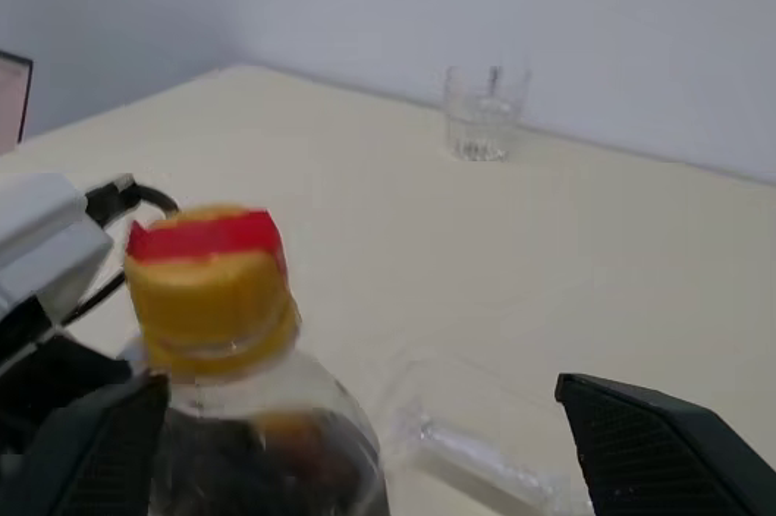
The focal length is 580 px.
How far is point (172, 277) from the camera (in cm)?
10.1
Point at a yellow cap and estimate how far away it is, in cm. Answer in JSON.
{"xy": [210, 289], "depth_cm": 10.0}
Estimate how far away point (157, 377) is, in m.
0.095
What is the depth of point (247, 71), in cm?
83.8
